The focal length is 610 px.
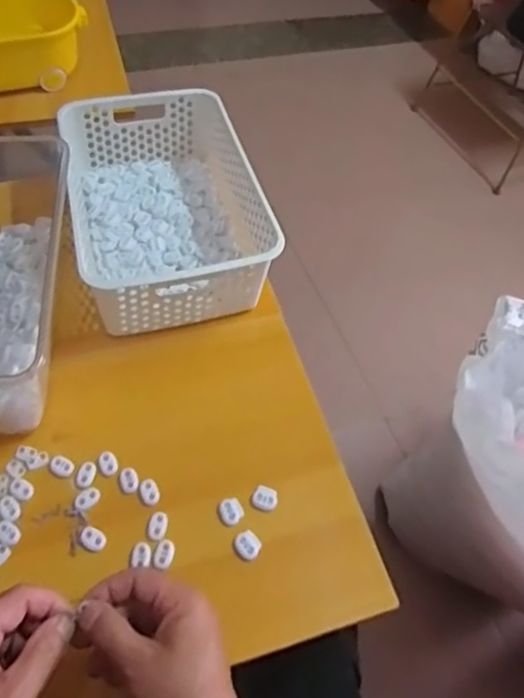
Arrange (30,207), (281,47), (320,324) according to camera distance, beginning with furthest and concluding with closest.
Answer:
1. (281,47)
2. (320,324)
3. (30,207)

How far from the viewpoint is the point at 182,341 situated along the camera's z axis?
2.214 feet

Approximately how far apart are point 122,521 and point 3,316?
0.24m

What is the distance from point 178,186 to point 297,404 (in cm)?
33.3

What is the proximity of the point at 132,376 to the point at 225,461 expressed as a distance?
13.1 centimetres

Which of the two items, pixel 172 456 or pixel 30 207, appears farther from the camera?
pixel 30 207

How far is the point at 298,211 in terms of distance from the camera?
144.6 cm

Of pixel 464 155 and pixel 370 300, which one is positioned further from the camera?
pixel 464 155

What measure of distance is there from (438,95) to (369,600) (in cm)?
154.9

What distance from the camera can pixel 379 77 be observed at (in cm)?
193.5

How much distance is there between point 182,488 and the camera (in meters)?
0.60

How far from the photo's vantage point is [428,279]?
1445 mm

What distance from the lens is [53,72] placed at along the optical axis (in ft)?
2.87

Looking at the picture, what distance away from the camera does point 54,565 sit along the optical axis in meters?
0.55

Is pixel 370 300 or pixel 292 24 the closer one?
pixel 370 300

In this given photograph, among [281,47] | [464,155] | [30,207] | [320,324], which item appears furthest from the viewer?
[281,47]

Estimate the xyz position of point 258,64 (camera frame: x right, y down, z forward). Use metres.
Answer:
(-0.011, -0.965, 1.909)

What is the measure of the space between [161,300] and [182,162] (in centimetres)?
29.0

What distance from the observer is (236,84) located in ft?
6.02

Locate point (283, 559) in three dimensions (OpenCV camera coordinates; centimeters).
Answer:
(1.7, 17.0, 57.0)

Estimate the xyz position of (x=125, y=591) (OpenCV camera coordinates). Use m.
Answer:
(-0.099, 0.165, 0.477)

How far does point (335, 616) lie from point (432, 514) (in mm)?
571

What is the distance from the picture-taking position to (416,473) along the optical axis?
1.12 metres
